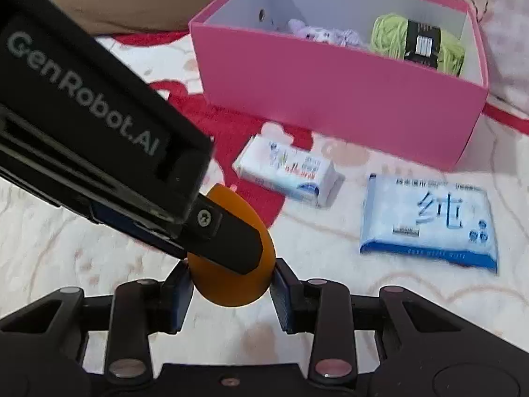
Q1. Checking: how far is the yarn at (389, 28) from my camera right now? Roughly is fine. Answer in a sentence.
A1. Seen from the camera, the yarn at (389, 28) lies at a depth of 0.35 m.

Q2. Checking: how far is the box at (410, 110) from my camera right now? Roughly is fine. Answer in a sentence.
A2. Seen from the camera, the box at (410, 110) lies at a depth of 0.27 m.

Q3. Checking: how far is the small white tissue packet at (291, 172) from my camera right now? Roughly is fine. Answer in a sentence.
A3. Seen from the camera, the small white tissue packet at (291, 172) lies at a depth of 0.30 m.

